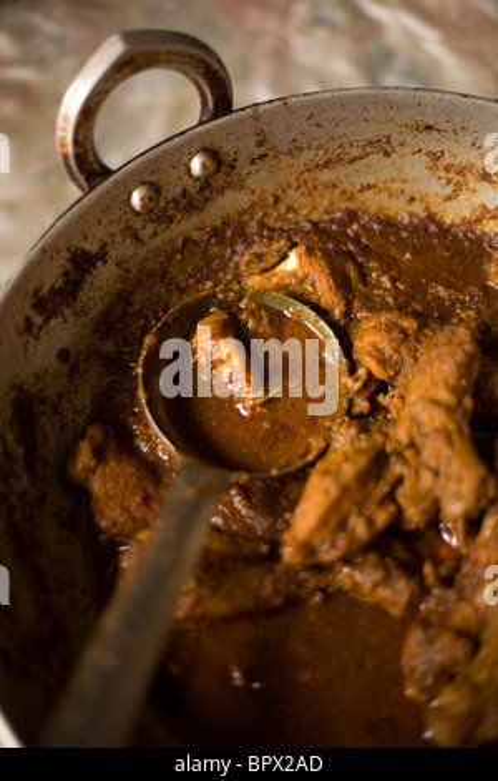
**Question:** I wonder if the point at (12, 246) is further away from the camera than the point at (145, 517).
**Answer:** Yes.

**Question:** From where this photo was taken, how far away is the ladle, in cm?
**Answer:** 45.3 centimeters.

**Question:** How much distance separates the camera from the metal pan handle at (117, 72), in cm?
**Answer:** 48.9 centimeters.

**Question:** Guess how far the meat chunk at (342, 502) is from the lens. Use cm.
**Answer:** 50.6 centimeters.

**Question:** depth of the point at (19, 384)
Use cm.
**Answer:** 53.0 centimeters.

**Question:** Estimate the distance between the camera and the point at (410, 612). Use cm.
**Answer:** 51.1 centimeters.

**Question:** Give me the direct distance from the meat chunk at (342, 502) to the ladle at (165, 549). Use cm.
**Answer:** 9.8 centimeters.

